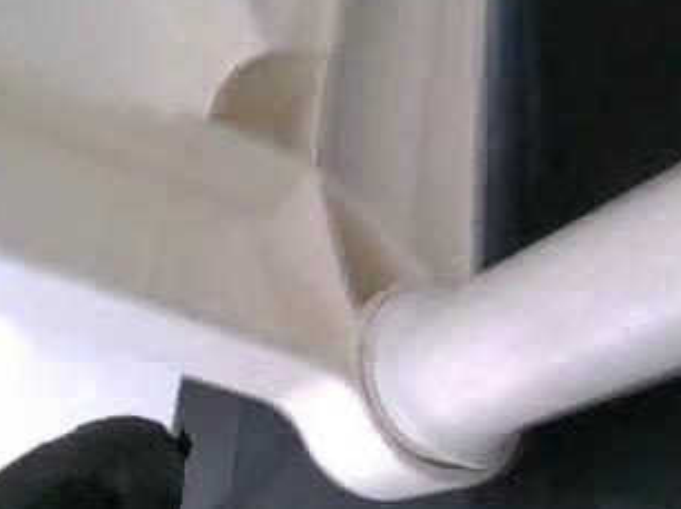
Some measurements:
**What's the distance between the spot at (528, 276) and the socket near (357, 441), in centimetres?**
approx 7 cm

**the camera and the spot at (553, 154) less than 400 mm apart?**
Yep.

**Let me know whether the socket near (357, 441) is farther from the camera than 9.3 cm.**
Yep.

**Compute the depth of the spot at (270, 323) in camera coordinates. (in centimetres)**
Somewhere near 23 cm.

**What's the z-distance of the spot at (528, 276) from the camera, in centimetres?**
Looks like 20 cm.

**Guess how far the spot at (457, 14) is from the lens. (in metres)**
Close to 0.31 m.

